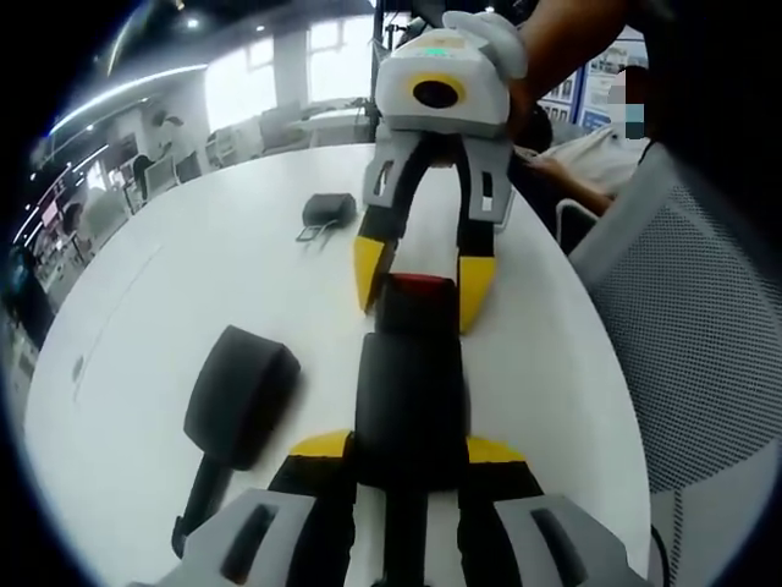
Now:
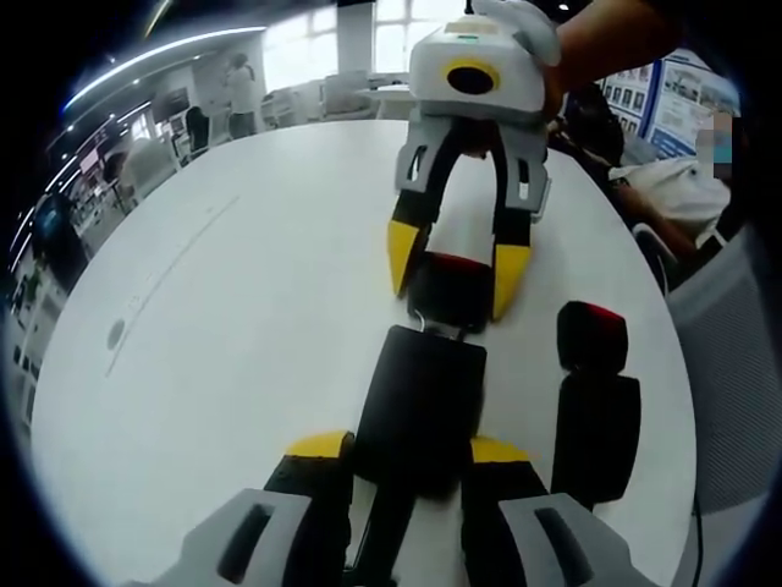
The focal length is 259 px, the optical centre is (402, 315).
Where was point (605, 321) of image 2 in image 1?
[418, 283]
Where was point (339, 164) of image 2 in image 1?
[237, 202]
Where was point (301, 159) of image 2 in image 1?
[211, 202]
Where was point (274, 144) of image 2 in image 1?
[197, 190]
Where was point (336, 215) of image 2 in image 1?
[219, 248]
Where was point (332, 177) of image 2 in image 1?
[228, 215]
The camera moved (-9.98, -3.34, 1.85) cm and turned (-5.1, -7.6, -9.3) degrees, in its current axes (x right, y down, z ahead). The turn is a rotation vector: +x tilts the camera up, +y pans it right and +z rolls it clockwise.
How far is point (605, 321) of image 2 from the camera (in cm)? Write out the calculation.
Match in image 1: (418, 283)
Lens distortion: too large to triangulate
Depth by eye: about 13.3 cm
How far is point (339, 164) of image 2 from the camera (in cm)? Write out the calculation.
Match in image 1: (237, 202)
Lens distortion: too large to triangulate
Depth by eye: about 33.5 cm
